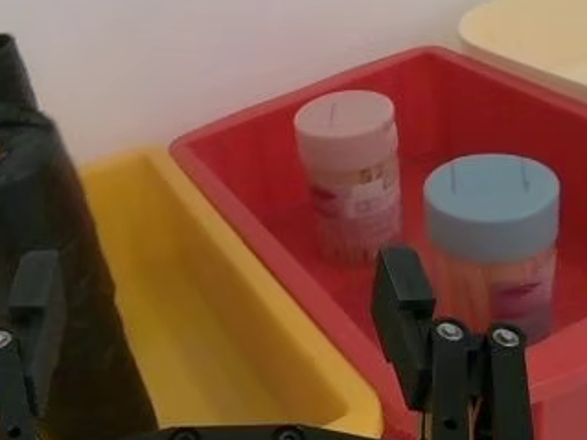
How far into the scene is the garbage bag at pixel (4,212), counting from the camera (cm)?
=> 21.0 cm.
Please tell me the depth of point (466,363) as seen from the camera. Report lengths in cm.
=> 15.5 cm.
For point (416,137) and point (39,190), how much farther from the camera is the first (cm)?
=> 28.0 cm.
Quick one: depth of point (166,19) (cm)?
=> 42.5 cm.
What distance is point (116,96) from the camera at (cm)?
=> 42.3 cm.
